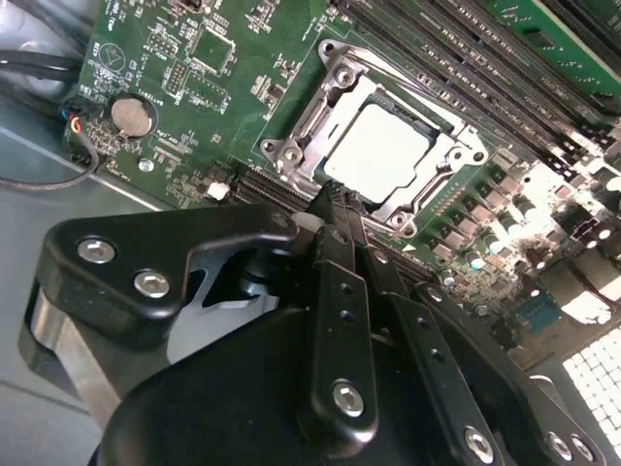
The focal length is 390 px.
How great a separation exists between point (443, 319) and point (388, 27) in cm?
12.9

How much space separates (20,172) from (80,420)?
0.127 m

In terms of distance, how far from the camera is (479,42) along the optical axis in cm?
16.8

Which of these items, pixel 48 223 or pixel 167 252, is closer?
pixel 167 252

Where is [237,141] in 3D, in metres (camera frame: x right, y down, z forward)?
(-0.037, -0.047, 0.202)

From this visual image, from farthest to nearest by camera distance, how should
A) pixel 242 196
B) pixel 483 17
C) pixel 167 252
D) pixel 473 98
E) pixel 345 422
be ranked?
1. pixel 242 196
2. pixel 473 98
3. pixel 483 17
4. pixel 167 252
5. pixel 345 422

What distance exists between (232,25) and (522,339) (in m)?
0.255

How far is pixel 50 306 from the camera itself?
69 millimetres

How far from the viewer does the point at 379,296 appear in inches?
4.05

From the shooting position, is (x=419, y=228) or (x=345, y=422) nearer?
(x=345, y=422)

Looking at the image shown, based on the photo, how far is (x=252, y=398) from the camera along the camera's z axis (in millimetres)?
63

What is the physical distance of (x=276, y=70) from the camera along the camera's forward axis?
18.2 cm

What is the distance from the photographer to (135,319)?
6.5cm

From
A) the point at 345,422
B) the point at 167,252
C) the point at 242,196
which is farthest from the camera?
the point at 242,196

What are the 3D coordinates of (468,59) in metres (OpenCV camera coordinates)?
(0.072, -0.078, 0.173)

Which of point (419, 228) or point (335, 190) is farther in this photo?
point (419, 228)

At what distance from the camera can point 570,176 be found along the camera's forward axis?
0.609 ft

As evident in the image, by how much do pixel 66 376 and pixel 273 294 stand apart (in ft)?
0.175

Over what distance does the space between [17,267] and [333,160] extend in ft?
0.475

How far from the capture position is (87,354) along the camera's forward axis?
65mm

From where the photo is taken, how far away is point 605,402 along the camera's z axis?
0.200 metres

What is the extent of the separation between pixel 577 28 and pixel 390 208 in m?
0.112

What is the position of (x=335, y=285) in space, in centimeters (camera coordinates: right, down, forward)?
(0.6, 1.3, 9.1)
